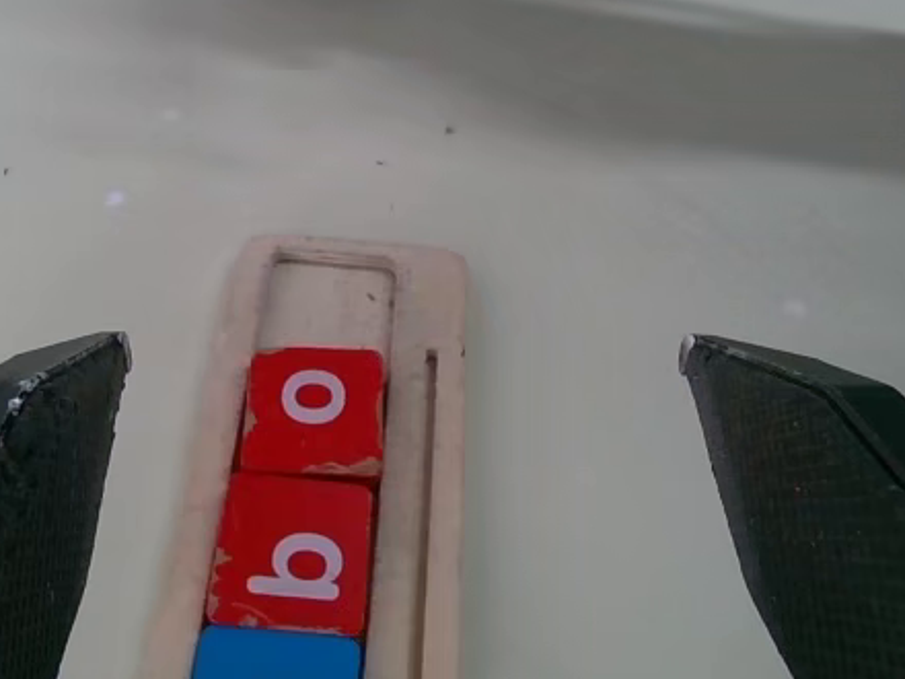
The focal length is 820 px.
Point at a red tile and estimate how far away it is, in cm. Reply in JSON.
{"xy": [295, 535], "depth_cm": 16.3}
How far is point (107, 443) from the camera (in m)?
0.095
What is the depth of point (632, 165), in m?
0.236
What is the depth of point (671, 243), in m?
0.220
